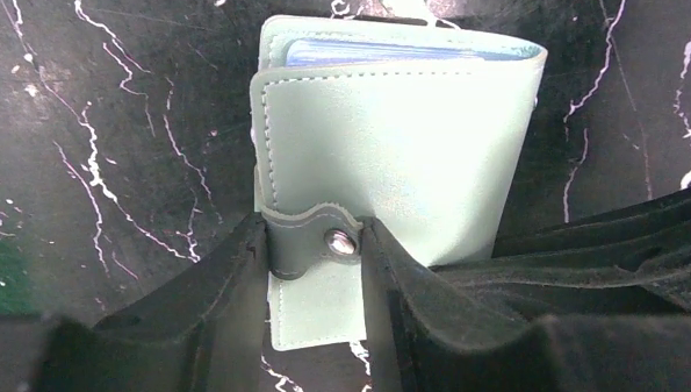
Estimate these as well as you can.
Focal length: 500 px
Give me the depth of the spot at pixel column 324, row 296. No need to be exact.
174 millimetres
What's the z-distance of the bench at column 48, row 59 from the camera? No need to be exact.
129 millimetres
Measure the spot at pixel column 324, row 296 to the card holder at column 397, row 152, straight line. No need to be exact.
60 millimetres
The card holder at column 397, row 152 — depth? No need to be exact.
141 millimetres
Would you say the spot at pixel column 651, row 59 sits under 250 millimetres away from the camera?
yes
